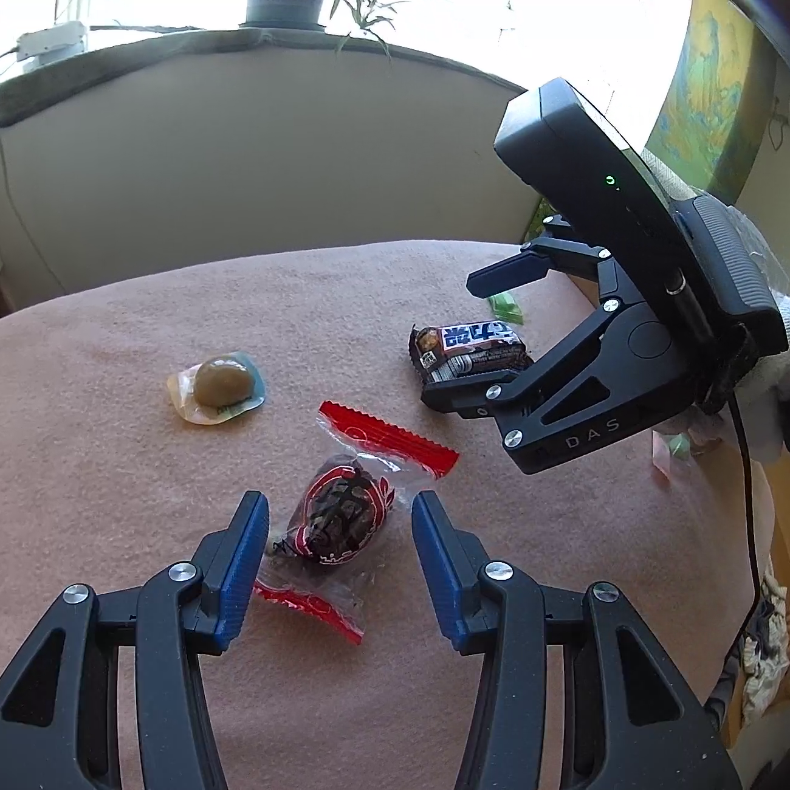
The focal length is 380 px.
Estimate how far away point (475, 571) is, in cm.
7.8
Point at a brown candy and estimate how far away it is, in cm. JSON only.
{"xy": [224, 382], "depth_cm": 16.3}
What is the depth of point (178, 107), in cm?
37.3
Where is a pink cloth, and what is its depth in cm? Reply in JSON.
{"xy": [28, 459], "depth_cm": 13.4}
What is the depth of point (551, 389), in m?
0.125
